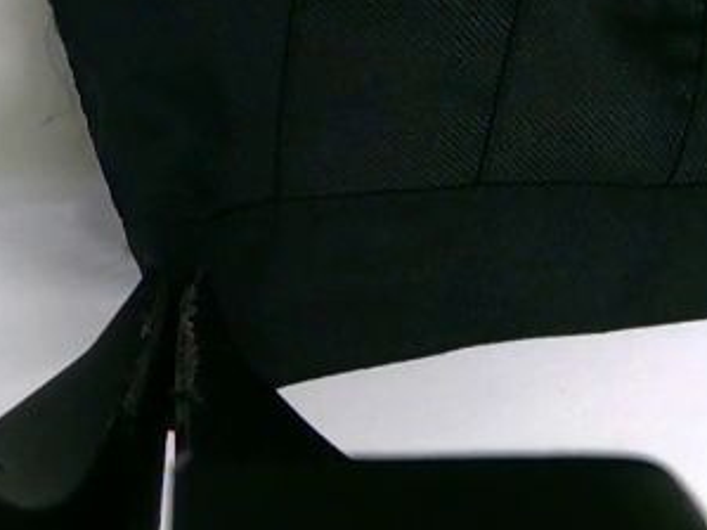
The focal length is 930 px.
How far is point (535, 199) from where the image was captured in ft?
0.63

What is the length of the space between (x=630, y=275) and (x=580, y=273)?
0.01m

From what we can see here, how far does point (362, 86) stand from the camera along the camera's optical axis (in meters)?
0.17

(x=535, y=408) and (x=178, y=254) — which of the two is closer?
(x=178, y=254)

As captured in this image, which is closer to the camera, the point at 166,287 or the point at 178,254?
the point at 166,287

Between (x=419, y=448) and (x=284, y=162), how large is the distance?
0.309ft

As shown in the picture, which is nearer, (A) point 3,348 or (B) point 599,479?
(B) point 599,479

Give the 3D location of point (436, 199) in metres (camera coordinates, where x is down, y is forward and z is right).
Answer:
(-0.013, 0.184, 0.016)

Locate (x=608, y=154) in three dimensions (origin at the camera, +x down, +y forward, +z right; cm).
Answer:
(-2.2, 19.1, 5.0)

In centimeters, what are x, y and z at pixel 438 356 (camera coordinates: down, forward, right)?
(2.0, 21.7, 1.8)

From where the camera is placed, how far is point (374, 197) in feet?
0.59

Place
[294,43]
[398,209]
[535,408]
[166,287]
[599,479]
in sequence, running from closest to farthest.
[599,479] < [166,287] < [294,43] < [398,209] < [535,408]

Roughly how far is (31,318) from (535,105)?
0.335 feet

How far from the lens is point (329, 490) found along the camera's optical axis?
3.4 cm

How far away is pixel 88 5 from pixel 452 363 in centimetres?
12.1

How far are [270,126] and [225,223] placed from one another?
2.1 centimetres

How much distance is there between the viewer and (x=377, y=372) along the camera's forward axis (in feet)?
0.70

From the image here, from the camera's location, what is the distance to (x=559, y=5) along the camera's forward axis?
6.67 inches

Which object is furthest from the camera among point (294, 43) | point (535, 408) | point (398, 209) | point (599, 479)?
point (535, 408)

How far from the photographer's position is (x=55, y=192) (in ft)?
0.51

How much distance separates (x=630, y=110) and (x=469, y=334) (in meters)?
0.06

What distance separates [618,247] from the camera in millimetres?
207

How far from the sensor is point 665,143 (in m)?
0.19
